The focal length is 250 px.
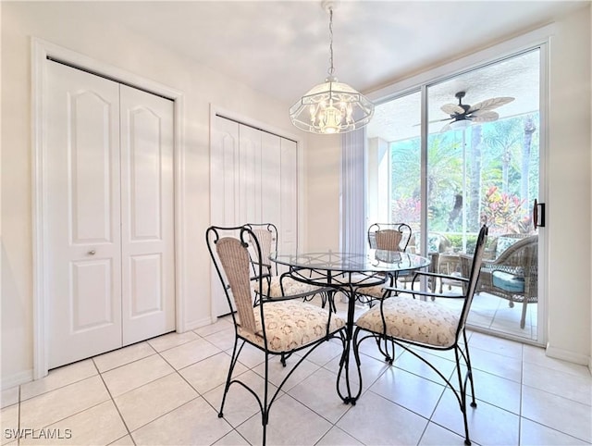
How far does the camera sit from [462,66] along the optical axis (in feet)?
8.20

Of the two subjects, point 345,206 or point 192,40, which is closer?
point 192,40

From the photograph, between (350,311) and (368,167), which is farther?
(368,167)

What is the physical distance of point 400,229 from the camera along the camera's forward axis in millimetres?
2682

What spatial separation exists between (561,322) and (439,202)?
4.43ft

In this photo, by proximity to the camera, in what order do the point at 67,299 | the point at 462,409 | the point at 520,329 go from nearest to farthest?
the point at 462,409 → the point at 67,299 → the point at 520,329

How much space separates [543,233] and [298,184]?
266 centimetres

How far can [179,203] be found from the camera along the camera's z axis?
2430mm

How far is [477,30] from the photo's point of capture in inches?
85.8

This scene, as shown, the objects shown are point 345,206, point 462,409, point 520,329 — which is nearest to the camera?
point 462,409

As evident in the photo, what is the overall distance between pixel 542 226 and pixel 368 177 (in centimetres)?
192

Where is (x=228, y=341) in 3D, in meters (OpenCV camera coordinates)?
(-0.60, 1.06, 2.26)

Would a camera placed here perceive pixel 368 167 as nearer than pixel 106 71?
No

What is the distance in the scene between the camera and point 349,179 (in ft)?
11.1

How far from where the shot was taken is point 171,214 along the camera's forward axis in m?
2.44

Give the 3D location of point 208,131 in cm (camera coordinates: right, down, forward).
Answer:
(-91, -95, 264)

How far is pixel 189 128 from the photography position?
250 cm

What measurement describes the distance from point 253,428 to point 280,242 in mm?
2305

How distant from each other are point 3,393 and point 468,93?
4390 mm

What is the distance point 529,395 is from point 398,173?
8.03 feet

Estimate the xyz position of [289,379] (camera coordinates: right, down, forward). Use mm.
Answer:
(-41, 1069, 1735)

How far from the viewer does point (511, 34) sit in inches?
87.7

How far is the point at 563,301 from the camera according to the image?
1.99 metres
